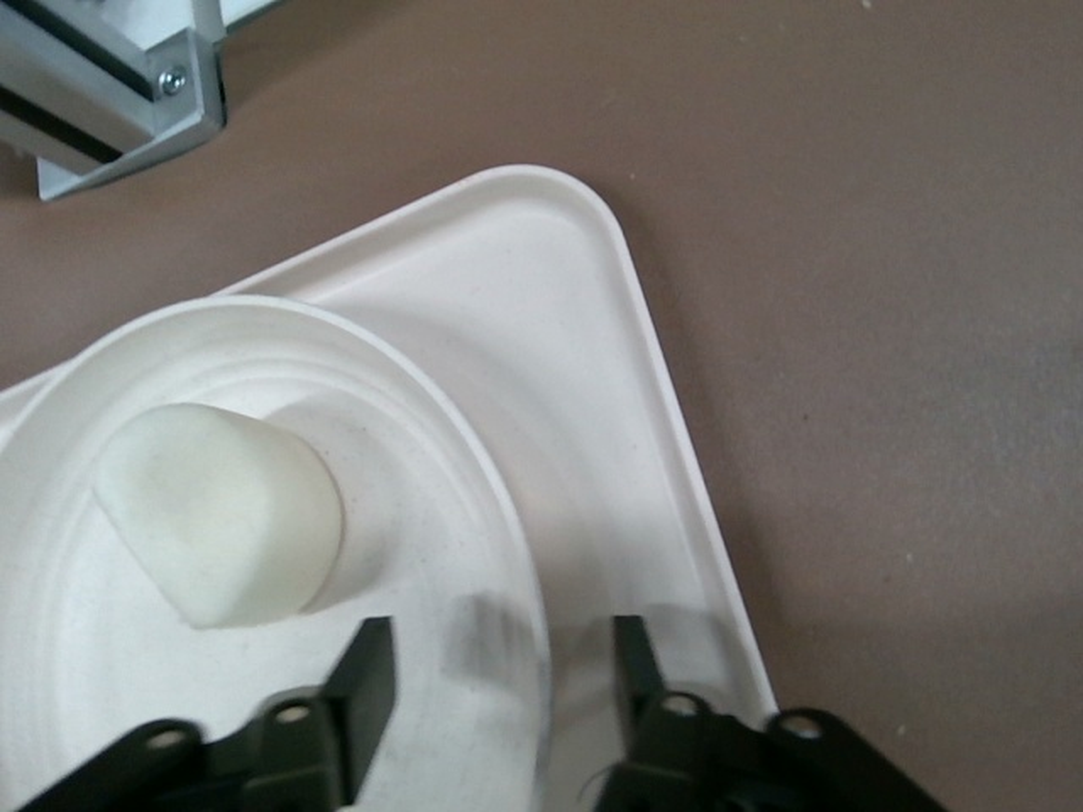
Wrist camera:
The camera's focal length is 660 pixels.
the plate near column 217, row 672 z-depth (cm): 19.3
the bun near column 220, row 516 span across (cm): 4.9
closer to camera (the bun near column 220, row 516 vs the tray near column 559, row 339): bun
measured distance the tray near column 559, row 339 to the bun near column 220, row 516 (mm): 94
